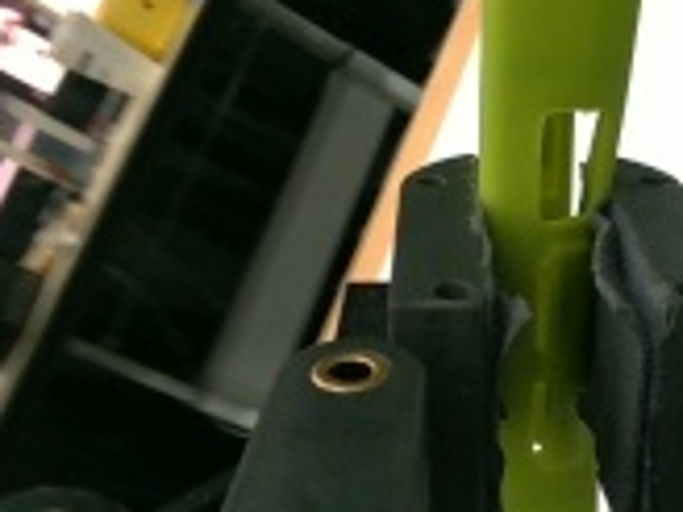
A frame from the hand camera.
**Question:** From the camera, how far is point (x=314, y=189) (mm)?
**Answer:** Roughly 1906 mm

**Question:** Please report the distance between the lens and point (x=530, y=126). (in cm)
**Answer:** Roughly 9.3 cm

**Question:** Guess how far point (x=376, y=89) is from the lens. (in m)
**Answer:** Roughly 1.884 m

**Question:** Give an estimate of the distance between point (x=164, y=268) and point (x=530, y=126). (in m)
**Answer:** Roughly 1.856 m

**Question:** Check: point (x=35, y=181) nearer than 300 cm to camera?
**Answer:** Yes

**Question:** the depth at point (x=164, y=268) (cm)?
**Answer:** Roughly 191.1 cm

